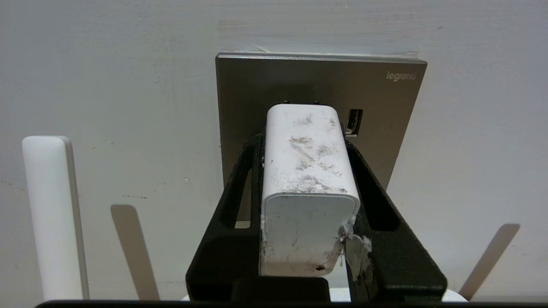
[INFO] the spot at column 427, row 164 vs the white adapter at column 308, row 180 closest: the white adapter at column 308, row 180
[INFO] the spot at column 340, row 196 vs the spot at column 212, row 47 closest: the spot at column 340, row 196
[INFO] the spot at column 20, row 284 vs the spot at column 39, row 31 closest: the spot at column 39, row 31
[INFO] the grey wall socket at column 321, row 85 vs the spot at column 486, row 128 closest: the grey wall socket at column 321, row 85
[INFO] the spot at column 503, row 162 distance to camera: 16.1 cm
